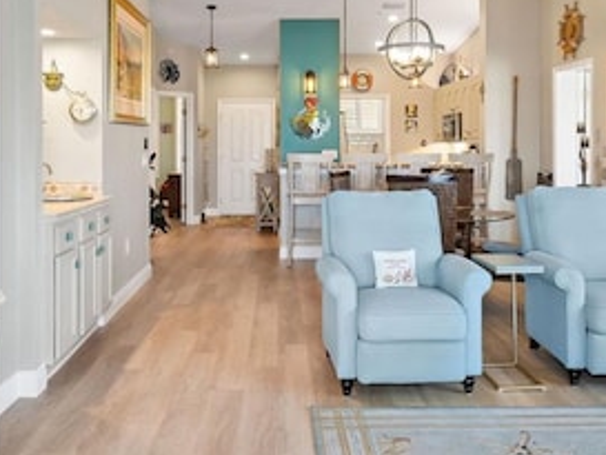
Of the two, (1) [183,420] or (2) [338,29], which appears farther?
(2) [338,29]

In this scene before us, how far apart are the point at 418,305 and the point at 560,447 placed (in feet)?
2.87

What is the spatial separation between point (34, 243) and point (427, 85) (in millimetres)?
9710

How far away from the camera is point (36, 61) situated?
10.7 ft

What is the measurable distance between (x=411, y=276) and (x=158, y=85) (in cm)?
758

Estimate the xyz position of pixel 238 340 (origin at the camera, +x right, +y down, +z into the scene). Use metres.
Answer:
(-0.42, 0.70, 4.35)

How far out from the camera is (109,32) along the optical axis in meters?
4.38

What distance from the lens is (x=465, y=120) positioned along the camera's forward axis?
9249mm

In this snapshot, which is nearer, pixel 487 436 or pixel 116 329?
pixel 487 436

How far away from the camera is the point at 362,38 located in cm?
1033

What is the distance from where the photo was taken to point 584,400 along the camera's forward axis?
11.3 feet

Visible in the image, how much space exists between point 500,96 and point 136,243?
417cm

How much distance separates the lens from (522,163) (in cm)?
713

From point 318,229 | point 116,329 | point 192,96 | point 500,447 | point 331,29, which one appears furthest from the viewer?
point 192,96

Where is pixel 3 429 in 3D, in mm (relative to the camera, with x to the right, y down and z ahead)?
(-1347, 883, 3049)

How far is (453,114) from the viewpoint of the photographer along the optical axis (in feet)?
33.1

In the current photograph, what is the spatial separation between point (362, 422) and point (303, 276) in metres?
3.31

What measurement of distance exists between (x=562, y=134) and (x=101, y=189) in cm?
463

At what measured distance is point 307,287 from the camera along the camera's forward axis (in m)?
5.95

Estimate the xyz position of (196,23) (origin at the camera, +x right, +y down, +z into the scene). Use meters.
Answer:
(-1.55, -2.98, 9.12)

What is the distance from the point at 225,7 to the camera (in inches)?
325

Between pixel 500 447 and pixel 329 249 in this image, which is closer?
pixel 500 447

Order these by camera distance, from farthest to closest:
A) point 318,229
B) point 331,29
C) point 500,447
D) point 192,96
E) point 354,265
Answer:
1. point 192,96
2. point 331,29
3. point 318,229
4. point 354,265
5. point 500,447
